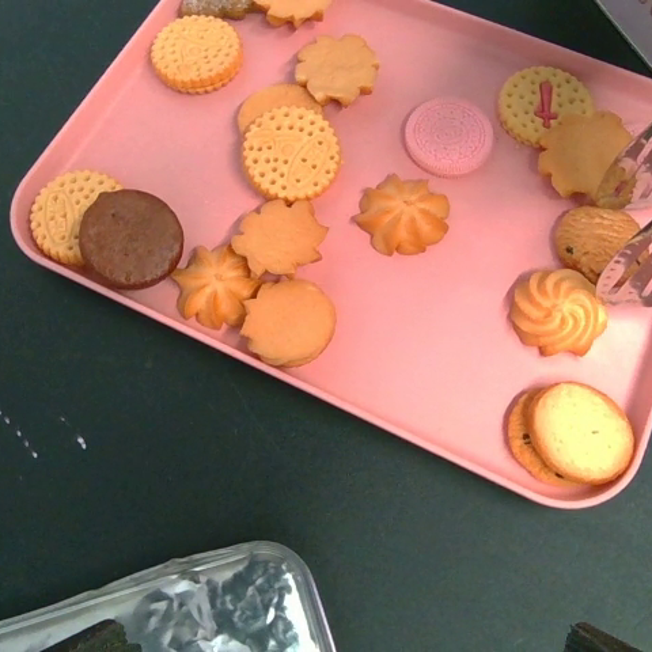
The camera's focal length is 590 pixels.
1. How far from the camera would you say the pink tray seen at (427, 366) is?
Relative to the camera, the pink tray seen at (427, 366) sits at a depth of 25.9 centimeters.
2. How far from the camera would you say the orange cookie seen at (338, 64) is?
Relative to the camera, the orange cookie seen at (338, 64) sits at a depth of 29.9 centimeters.
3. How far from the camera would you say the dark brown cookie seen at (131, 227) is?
Relative to the camera, the dark brown cookie seen at (131, 227) sits at a depth of 25.8 centimeters.
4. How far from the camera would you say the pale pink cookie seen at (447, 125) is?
Relative to the camera, the pale pink cookie seen at (447, 125) sits at a depth of 29.4 centimeters.
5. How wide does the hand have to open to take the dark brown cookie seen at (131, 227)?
In reality, the dark brown cookie seen at (131, 227) is 4.2 centimeters wide.
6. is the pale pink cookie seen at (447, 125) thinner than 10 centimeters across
Yes
